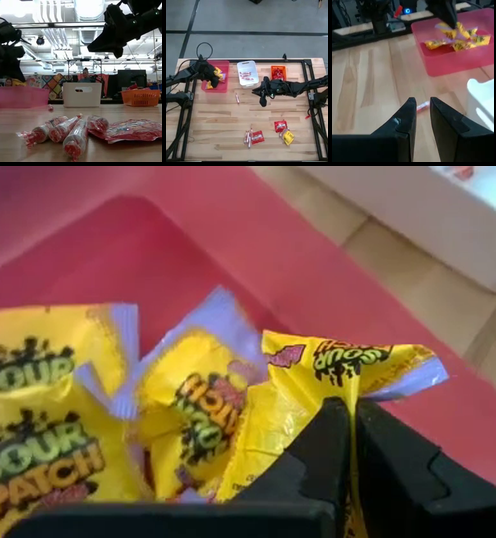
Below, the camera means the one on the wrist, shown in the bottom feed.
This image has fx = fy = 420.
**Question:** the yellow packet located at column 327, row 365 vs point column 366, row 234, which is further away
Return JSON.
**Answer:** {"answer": "point column 366, row 234"}

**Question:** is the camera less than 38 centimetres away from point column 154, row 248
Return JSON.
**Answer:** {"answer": true}

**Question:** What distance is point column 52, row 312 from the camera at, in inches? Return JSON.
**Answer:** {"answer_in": 7.4}

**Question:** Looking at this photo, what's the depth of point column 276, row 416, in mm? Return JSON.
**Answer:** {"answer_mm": 113}

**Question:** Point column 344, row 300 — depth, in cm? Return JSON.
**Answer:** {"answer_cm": 22.2}

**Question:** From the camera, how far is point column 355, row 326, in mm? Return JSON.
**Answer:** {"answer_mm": 217}

